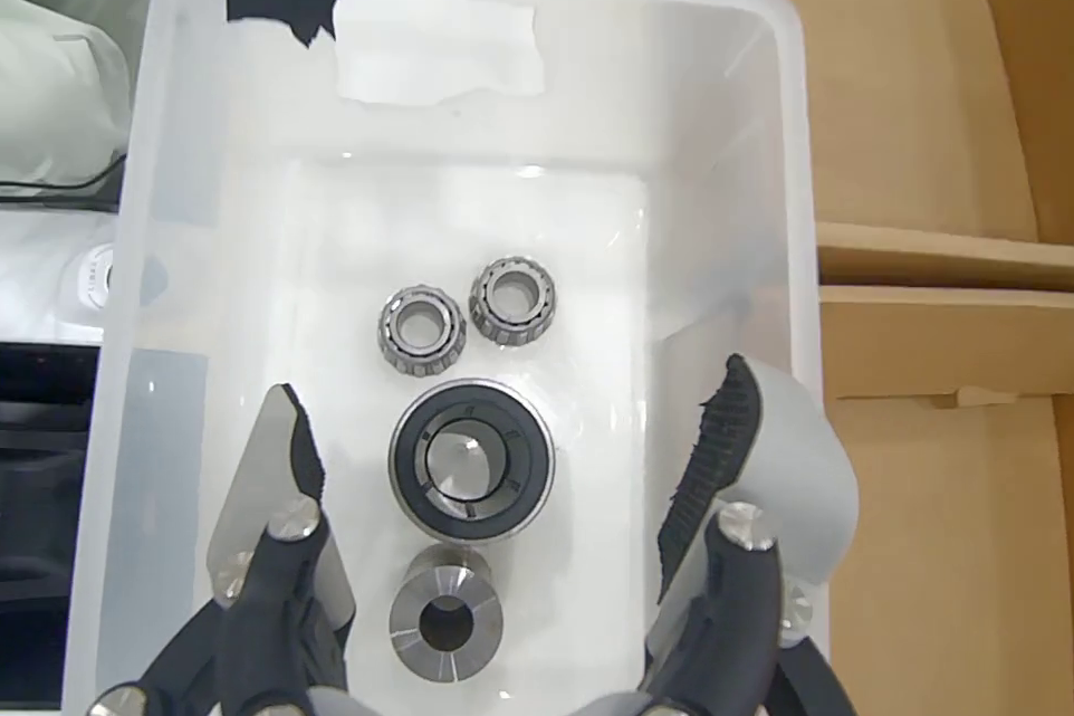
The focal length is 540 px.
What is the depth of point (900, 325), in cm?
18.6
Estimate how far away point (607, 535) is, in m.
0.232
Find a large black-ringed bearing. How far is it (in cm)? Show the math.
Position in the image: (517, 495)
Opposite edges: (389, 461), (554, 461)
Size in the image = 554 - 389 = 165 px
Actual size ≈ 5.2 cm
Distance from the camera = focal length × actual size / size in the image = 540 × 5.2 / 165 = 17.0 cm
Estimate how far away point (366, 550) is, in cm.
22.6
